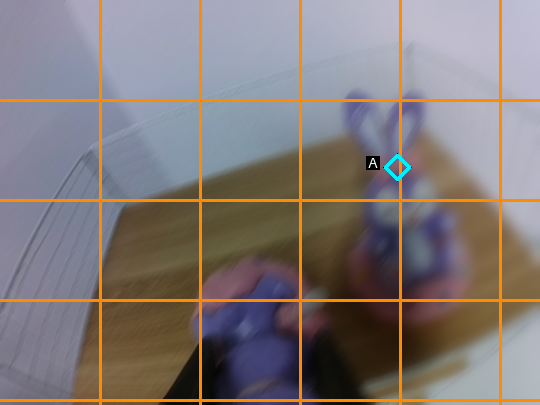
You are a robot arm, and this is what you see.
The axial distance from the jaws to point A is 0.051 meters.
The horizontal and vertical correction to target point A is 0.060 meters to the right and 0.050 meters up.
